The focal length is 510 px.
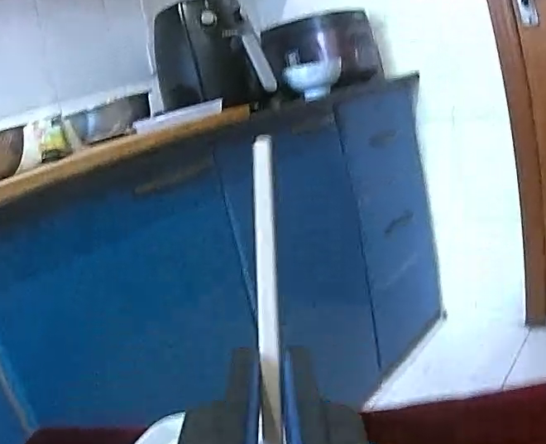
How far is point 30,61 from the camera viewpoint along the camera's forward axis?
43.62 inches

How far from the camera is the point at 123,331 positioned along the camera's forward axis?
75.7 cm

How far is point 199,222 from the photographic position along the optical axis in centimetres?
86.7

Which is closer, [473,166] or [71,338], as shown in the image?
[71,338]

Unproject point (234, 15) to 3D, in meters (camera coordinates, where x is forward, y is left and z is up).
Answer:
(1.154, 0.092, 0.499)

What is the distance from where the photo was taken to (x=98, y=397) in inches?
28.24

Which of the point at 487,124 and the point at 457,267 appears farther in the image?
the point at 457,267

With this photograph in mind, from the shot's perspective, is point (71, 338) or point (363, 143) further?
point (363, 143)

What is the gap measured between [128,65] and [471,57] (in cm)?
95.2

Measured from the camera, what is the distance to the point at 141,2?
133.8 centimetres

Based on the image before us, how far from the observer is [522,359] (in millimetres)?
1281

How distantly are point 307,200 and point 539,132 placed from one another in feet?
2.27

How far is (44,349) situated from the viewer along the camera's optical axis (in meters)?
0.66

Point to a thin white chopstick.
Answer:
(265, 256)

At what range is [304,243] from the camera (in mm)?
1081

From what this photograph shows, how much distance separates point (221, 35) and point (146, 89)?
345mm

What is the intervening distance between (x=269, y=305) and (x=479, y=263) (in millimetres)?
1513

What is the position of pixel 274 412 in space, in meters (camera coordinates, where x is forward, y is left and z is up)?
(0.107, 0.000, -0.042)
